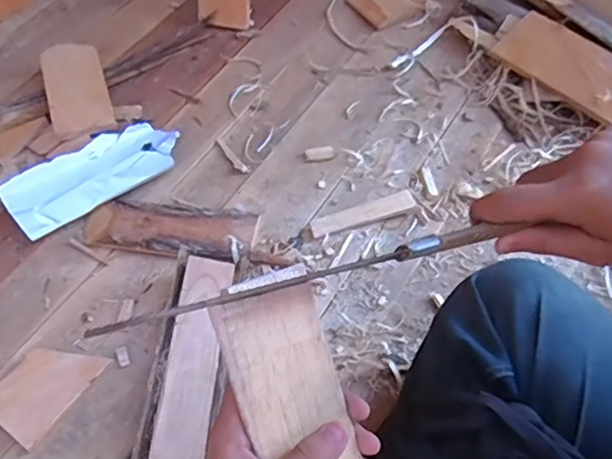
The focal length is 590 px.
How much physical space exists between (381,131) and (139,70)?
427mm

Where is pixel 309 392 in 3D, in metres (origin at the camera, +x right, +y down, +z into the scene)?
(0.002, 0.093, 0.329)

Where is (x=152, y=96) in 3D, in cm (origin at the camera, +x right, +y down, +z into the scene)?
(-25.8, -22.0, 99.6)

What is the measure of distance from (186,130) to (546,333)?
64.3 centimetres

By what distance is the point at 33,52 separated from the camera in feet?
3.602

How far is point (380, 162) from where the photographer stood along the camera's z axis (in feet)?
2.999

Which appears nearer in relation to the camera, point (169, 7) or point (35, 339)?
point (35, 339)

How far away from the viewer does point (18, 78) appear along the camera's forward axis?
106.8cm

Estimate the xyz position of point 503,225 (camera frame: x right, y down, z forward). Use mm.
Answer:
(113, -1, 349)

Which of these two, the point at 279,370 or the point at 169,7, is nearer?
the point at 279,370

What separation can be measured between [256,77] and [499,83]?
1.286ft

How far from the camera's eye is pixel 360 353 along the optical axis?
28.30 inches

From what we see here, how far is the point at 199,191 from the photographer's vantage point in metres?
0.884

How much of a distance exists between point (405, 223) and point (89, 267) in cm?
44.7

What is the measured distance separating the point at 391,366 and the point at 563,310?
23.0cm

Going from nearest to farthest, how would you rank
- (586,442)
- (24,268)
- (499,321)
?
1. (586,442)
2. (499,321)
3. (24,268)

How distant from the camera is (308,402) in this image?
1.074ft

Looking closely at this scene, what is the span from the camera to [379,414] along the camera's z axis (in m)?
0.688

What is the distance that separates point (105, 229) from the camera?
0.820 meters

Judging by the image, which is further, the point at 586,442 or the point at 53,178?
the point at 53,178

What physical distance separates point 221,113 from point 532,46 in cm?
49.0

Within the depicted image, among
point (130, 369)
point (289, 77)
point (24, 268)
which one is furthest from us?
point (289, 77)

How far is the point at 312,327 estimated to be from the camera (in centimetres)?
33.6
